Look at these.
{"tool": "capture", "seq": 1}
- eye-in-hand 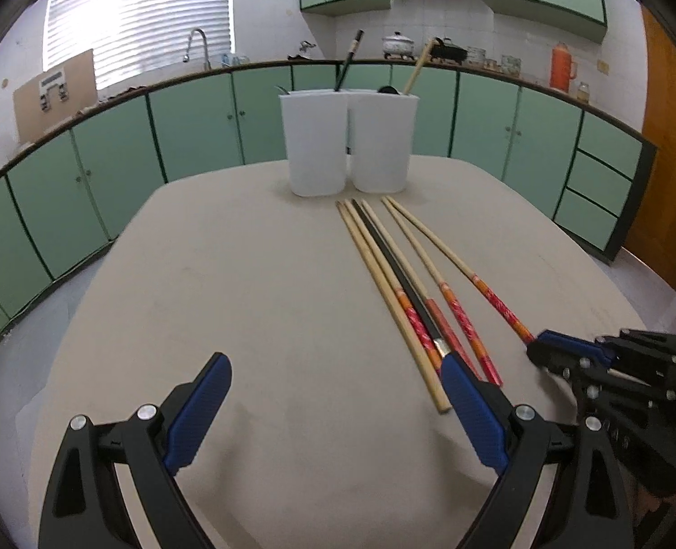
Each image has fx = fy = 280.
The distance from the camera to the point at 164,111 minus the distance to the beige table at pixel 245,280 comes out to 83.0 centimeters.
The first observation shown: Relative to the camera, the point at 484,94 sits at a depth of 112.6 centimeters.
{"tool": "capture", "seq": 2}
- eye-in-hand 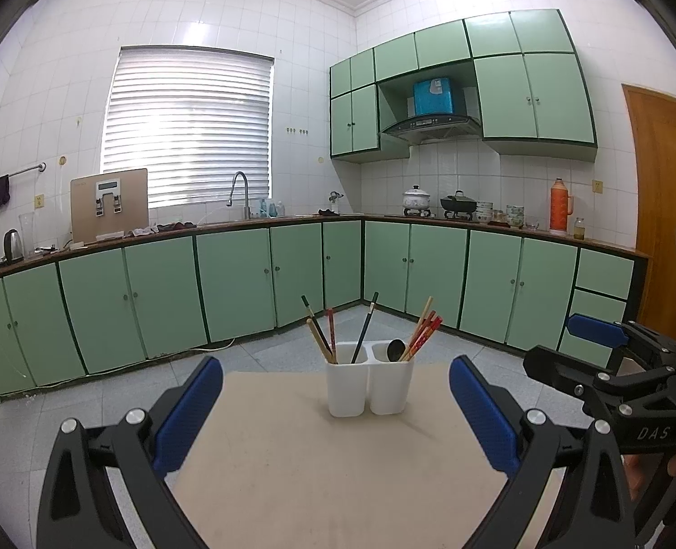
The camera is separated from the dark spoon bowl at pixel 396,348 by 48.0 centimeters.
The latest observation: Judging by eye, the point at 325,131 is 253.1 centimeters from the camera.
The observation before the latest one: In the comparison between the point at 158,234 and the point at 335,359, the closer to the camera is the point at 335,359.
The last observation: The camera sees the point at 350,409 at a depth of 45.2 centimeters.
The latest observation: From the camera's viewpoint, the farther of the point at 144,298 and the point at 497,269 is the point at 497,269.
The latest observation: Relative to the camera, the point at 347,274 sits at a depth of 230.8 centimeters.
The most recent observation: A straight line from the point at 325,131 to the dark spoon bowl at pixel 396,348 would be 259.7 centimeters long.
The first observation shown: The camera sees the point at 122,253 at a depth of 24.9 centimeters.
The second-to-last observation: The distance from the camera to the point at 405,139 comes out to 28.2 centimeters.
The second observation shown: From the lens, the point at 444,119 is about 163.2 centimeters away.
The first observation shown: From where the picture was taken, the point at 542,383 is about 13.1 centimeters away.
